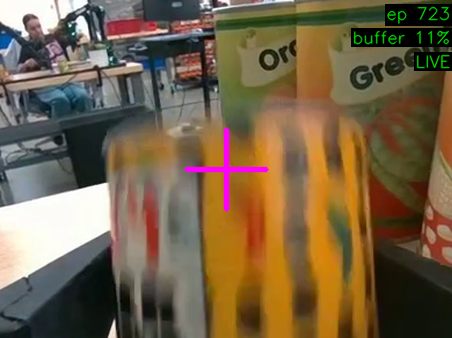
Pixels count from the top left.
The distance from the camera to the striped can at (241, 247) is 64 millimetres.
